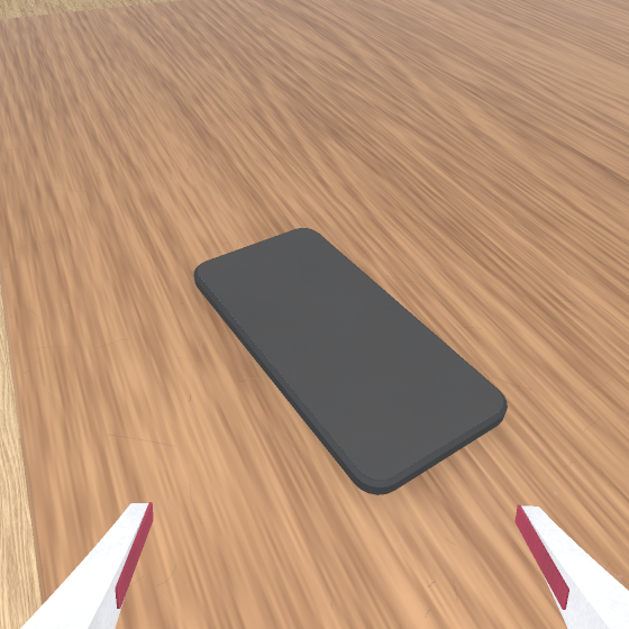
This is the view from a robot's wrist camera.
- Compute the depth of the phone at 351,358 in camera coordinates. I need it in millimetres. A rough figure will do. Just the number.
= 252
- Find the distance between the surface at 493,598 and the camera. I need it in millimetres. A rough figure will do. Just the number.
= 188
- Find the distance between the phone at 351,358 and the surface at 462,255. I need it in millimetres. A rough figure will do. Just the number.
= 108
